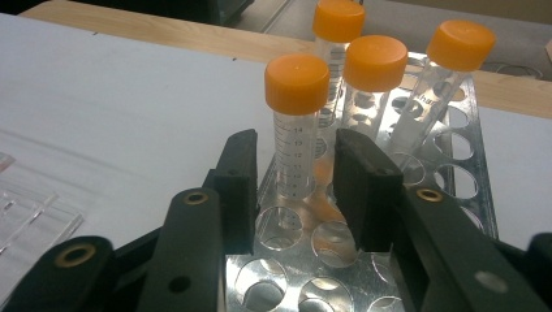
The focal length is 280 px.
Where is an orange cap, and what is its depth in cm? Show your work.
Location: (462, 40)
Edge pixels: (435, 32), (485, 57)
Size in the image = sqrt((485 - 435)^2 + (57 - 32)^2) = 56 px
Real size ≈ 2.0 cm
Distance from the camera = focal length * real size / size in the image = 280 * 2.0 / 56 = 10.0 cm
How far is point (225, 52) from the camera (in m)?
0.373
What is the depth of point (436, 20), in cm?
186.9
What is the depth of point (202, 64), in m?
0.320
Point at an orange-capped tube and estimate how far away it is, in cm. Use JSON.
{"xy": [296, 73], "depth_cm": 8.7}
